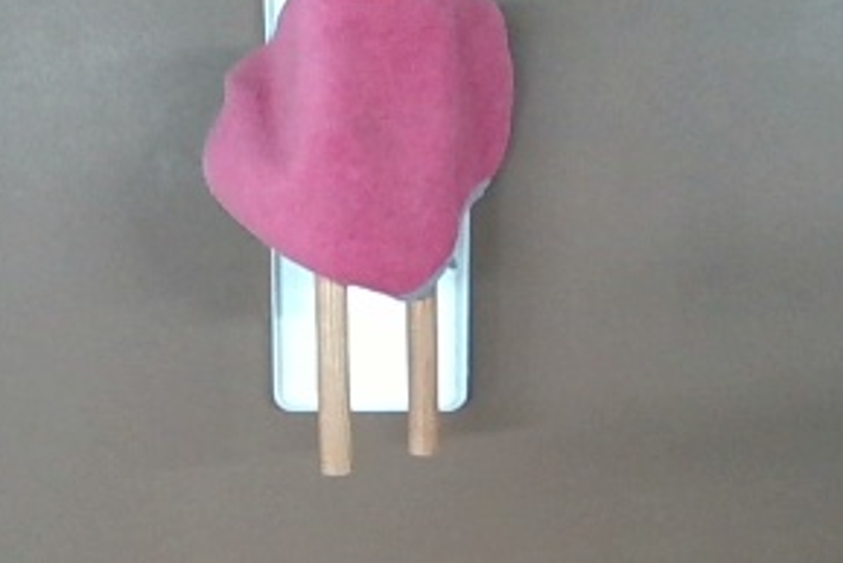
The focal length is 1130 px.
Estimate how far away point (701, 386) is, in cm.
61.9
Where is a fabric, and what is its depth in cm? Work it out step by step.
Location: (357, 138)
Endpoints: (256, 53), (487, 178)
Apparent span = sqrt((487 - 256)**2 + (178 - 53)**2) = 263 px
Actual span ~ 11.7 cm
Depth = focal length * actual span / apparent span = 1130 * 11.7 / 263 = 50.3 cm
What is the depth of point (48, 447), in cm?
64.6
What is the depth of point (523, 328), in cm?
61.8
